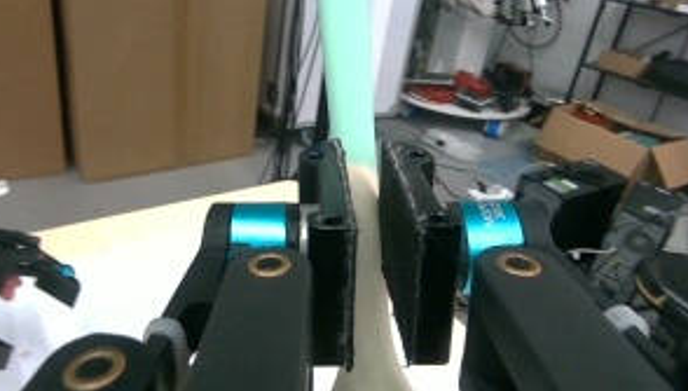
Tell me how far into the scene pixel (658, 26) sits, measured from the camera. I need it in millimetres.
2868 mm
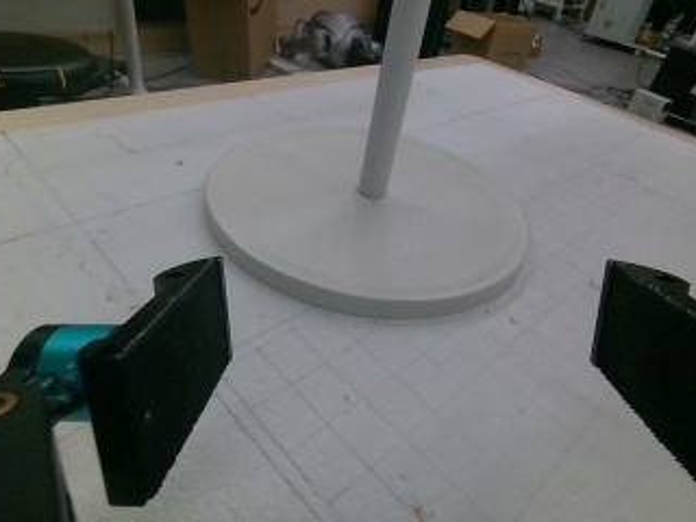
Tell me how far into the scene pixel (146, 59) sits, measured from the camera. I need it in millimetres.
2414 mm
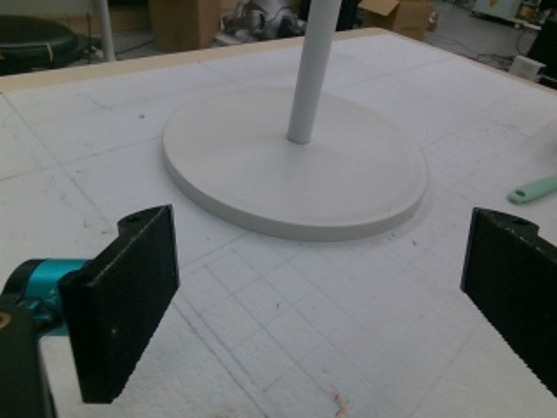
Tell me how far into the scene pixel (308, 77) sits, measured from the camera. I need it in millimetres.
265 mm
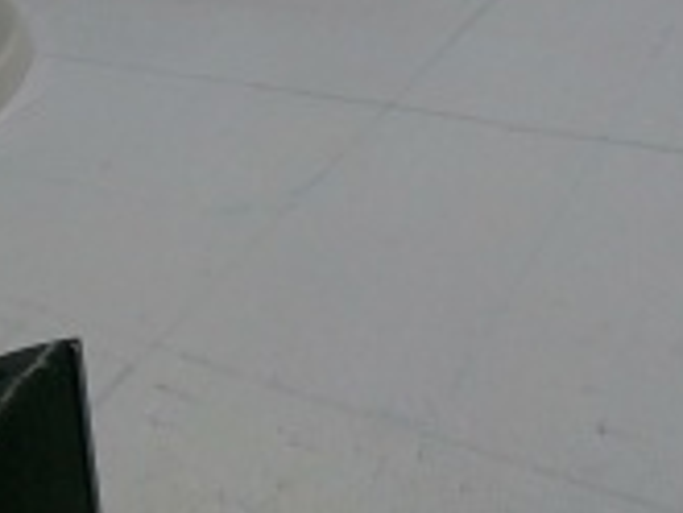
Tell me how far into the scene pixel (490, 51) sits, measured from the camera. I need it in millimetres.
325 mm
